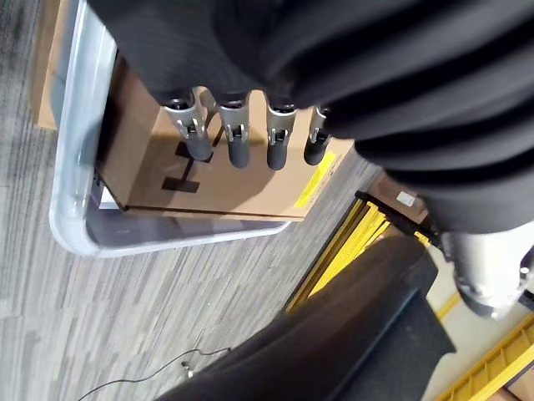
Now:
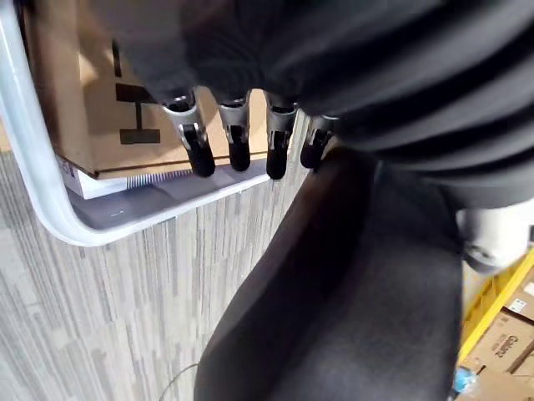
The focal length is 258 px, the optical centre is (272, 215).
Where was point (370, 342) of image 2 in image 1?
out of view
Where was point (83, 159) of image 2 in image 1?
[119, 191]
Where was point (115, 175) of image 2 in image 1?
[143, 213]
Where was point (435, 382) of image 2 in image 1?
out of view
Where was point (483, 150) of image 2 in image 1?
on the gripper
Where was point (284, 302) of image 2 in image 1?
out of view
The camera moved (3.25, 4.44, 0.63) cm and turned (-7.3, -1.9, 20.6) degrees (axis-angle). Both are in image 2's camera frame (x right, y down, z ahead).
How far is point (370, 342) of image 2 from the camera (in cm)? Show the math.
Match in image 1: out of view, so can't triangulate
Depth: about 8.1 cm
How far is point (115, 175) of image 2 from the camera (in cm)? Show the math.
Match in image 1: (143, 213)
Lens distortion: small
Without the rotation = (143, 213) rotated by (7.3, 1.9, -20.6) degrees = (155, 224)
Disparity in y = 224 - 175 = 49 px
Pixels from centre = 224 - 215 = 9 px
Depth = (focal length * move down - pixels from centre * move ahead) / disparity = (258 * 4.44 - 9 * 0.63) / 49 = (1145.52 - 5.67) / 49 = 1139.85 / 49 = 23.3 cm
